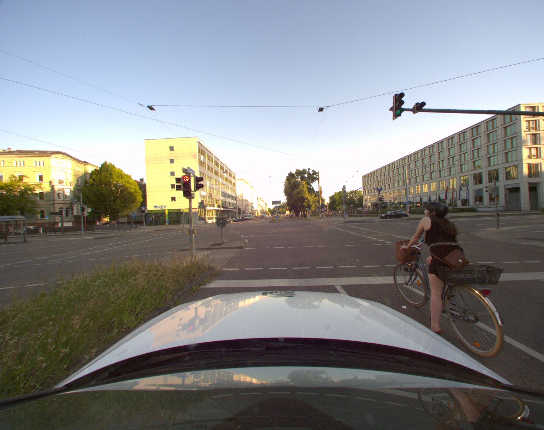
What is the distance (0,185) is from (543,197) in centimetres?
10819

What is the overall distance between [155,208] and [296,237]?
171ft

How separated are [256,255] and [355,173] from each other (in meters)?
17.9

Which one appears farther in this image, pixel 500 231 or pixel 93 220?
pixel 93 220

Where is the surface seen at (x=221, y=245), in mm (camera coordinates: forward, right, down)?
(10320, -2772, 1601)

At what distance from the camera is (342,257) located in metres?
7.18

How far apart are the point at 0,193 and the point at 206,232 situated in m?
55.2

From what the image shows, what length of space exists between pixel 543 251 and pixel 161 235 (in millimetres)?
24752

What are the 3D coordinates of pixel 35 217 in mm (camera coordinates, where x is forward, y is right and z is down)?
(43375, -51193, 841)

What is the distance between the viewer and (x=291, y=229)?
19.7 metres

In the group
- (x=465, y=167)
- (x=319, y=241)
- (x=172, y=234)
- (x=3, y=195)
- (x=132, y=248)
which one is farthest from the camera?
(x=465, y=167)

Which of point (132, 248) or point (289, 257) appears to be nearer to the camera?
point (289, 257)

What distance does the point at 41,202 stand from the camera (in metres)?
43.6

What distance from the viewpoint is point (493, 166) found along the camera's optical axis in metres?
49.8

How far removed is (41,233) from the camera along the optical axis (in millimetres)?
30757

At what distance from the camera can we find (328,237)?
43.3 ft

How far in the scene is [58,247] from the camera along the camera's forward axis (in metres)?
14.7

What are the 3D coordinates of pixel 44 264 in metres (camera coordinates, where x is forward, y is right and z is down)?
(9.00, -10.21, 2.20)

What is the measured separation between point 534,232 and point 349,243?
36.3 feet

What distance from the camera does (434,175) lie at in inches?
2701

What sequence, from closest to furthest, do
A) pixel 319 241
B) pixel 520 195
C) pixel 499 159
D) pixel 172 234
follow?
pixel 319 241 < pixel 172 234 < pixel 520 195 < pixel 499 159

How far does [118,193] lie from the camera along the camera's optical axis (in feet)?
163

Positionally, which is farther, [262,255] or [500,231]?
[500,231]
